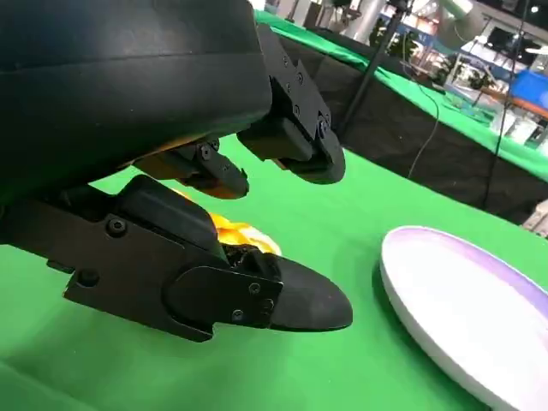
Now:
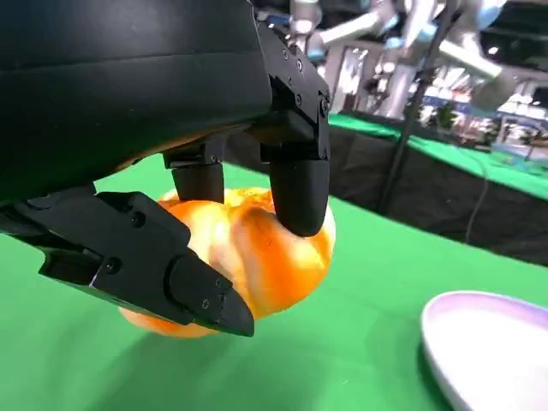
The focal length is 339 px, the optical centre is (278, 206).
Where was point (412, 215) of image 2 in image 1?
[365, 146]
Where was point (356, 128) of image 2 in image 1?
[326, 50]
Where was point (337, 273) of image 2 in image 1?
[305, 201]
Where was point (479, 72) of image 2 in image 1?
[450, 5]
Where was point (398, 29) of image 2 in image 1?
out of view
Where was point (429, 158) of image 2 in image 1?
[392, 93]
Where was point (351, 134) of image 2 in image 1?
[320, 55]
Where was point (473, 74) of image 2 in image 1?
[445, 6]
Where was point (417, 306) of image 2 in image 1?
[372, 235]
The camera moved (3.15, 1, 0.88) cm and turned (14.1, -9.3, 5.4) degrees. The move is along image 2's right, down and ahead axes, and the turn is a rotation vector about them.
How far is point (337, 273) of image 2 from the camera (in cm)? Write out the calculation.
Same point in image 1: (305, 201)
Lens distortion: small
Corrected for the turn = (305, 201) rotated by (-14.1, 9.3, -5.4) degrees = (367, 282)
Disparity in x = 367 - 337 = 30 px
Pixels from centre = 367 - 278 = 89 px
Depth = (focal length * move right - pixels from centre * move ahead) / disparity = (339 * 3.15 - 89 * 0.88) / 30 = (1067.85 - 78.32) / 30 = 989.53 / 30 = 33.0 cm
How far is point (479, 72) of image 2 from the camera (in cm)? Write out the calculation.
Same point in image 1: (450, 5)
Lens distortion: too large to triangulate
Estimated depth ~ 137.4 cm
